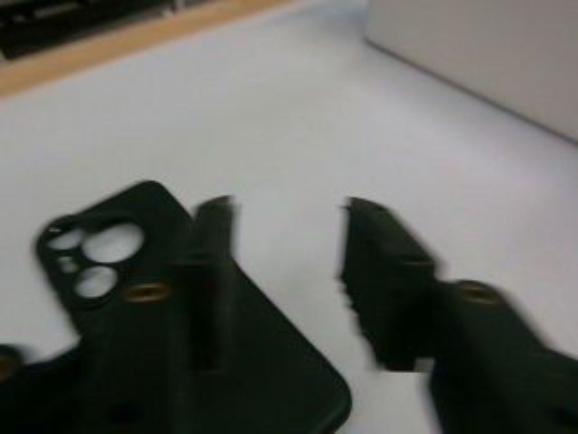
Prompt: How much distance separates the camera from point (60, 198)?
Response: Its depth is about 8.8 inches.

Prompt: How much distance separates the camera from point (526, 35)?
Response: Its depth is about 10.7 inches.

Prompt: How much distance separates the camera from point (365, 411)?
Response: Its depth is about 6.4 inches.

